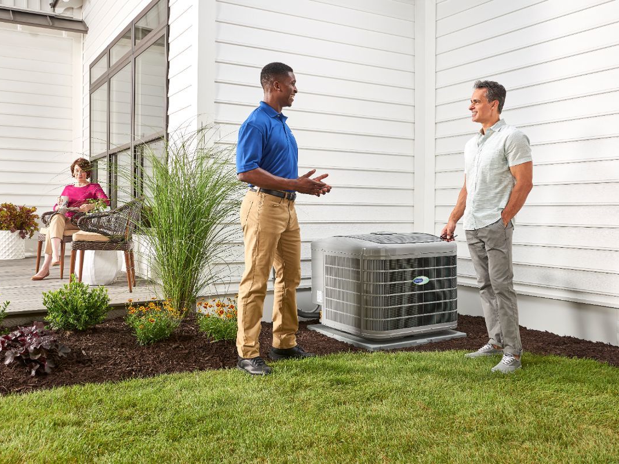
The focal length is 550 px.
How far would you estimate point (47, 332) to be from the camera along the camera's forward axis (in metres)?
3.11

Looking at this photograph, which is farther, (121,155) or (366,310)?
(121,155)

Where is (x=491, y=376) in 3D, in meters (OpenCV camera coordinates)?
(0.93, 0.74, 2.85)

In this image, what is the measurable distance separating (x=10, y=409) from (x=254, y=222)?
138 centimetres

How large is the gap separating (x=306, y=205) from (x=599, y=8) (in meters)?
2.44

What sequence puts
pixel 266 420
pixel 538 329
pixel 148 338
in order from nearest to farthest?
pixel 266 420
pixel 148 338
pixel 538 329

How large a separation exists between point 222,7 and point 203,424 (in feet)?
10.2

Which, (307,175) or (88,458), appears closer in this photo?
(88,458)

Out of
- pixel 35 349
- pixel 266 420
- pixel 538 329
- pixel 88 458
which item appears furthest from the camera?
pixel 538 329

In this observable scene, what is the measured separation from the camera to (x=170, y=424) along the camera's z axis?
7.17 ft

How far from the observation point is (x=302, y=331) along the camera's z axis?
402 centimetres

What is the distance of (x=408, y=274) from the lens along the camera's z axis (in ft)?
12.0

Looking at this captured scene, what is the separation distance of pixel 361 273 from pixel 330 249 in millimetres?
386

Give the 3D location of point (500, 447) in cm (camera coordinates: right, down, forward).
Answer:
(70, 79, 203)

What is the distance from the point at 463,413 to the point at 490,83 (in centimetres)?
181

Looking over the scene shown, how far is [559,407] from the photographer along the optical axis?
2.44m

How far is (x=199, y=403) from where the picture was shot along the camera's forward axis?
95.4 inches

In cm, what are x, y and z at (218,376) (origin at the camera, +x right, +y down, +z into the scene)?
(-47, 74, 283)

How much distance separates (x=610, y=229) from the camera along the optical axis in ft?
12.0

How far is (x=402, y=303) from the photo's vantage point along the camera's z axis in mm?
3667

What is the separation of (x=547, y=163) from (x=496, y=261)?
137cm

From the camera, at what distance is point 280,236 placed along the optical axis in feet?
9.63

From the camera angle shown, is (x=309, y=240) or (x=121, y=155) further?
(x=121, y=155)
